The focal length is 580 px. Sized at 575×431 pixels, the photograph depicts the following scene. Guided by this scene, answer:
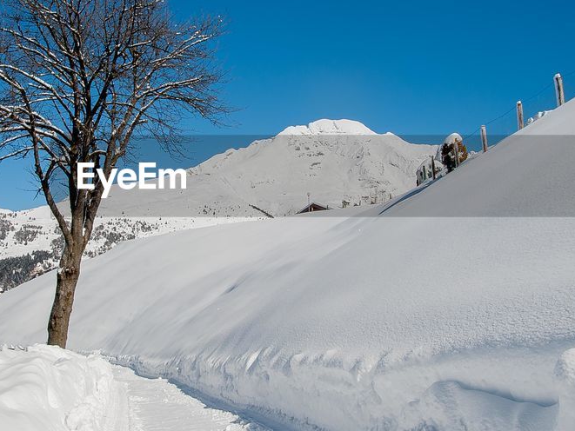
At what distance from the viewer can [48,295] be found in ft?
104

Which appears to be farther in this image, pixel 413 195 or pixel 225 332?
pixel 413 195

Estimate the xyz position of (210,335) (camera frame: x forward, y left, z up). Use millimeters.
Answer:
(13981, 1886, -2842)

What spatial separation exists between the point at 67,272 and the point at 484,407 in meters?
9.64

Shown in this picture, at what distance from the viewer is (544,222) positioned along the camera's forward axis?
756cm

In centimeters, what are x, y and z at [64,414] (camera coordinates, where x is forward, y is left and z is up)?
(712, 277, -246)

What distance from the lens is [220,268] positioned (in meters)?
24.1

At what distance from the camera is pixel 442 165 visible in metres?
22.2

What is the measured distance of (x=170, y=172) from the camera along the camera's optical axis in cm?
1499

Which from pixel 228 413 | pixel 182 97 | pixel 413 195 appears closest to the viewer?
pixel 228 413

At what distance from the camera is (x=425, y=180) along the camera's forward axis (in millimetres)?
24402

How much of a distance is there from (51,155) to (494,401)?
10550 mm

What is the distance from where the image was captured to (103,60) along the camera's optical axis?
12.7 metres

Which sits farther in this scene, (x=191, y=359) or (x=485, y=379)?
(x=191, y=359)

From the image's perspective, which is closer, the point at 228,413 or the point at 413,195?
the point at 228,413

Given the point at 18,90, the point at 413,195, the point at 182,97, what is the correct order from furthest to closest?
the point at 413,195
the point at 182,97
the point at 18,90

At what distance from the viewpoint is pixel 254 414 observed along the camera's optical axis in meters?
8.52

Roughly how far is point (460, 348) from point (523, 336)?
1.91 feet

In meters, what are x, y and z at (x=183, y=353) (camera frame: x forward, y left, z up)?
(14.36, 2.60, -3.36)

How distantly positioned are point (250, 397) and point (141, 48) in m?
8.09

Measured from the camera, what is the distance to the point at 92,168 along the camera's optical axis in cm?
1247

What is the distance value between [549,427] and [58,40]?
1187 cm

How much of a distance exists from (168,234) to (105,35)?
2248cm
